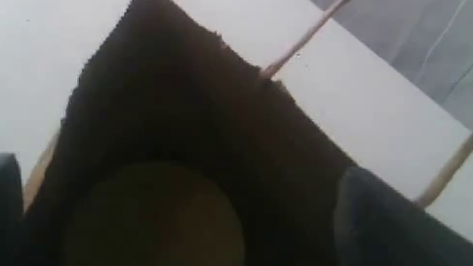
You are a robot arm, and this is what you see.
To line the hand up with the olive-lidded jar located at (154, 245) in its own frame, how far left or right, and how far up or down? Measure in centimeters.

1 centimetre left, 9 centimetres down.

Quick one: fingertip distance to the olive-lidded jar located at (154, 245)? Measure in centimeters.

13 centimetres.

